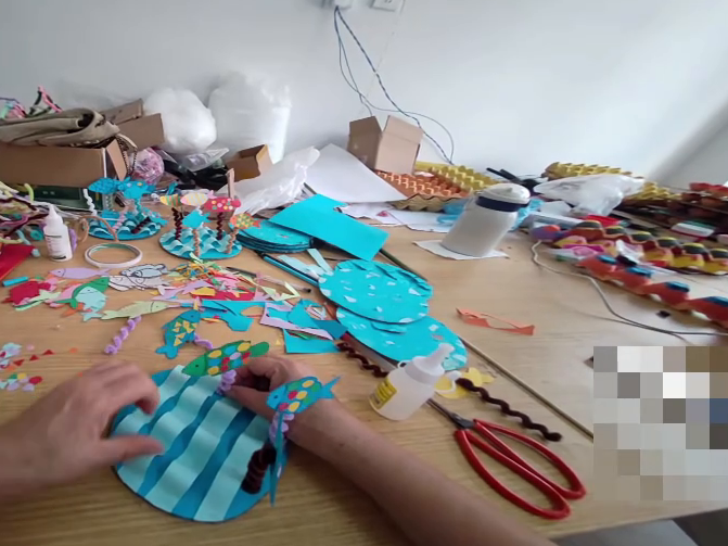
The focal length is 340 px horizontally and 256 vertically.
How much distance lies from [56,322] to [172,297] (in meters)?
0.147

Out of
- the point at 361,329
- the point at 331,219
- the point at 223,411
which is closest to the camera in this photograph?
the point at 223,411

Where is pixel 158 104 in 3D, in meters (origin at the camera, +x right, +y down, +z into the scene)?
(-0.538, -0.646, 0.799)

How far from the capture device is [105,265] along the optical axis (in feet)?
1.340

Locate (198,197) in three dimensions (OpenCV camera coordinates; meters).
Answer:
(-0.284, -0.184, 0.574)

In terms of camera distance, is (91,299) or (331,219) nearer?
(91,299)

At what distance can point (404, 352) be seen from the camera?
45.7 cm

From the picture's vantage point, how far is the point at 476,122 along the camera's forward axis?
1597mm

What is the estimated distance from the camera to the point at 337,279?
0.573 metres

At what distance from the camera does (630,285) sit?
906 millimetres

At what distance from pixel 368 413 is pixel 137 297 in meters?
0.295

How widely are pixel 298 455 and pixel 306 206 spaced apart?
2.137ft

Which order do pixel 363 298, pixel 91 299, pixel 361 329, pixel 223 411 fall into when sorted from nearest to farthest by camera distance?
pixel 223 411, pixel 91 299, pixel 361 329, pixel 363 298

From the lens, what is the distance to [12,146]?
0.366 metres

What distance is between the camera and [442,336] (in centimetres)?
52.7

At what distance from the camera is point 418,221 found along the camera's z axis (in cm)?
99.6

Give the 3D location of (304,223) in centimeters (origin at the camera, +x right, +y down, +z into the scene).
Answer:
(-10.9, -13.3, 71.8)

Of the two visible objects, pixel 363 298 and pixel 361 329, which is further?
pixel 363 298

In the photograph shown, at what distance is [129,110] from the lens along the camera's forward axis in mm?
779

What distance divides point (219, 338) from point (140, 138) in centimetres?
73.0

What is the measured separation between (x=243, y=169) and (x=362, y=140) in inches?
20.00

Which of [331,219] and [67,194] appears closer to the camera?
[67,194]

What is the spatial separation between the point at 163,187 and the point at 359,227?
0.483 m
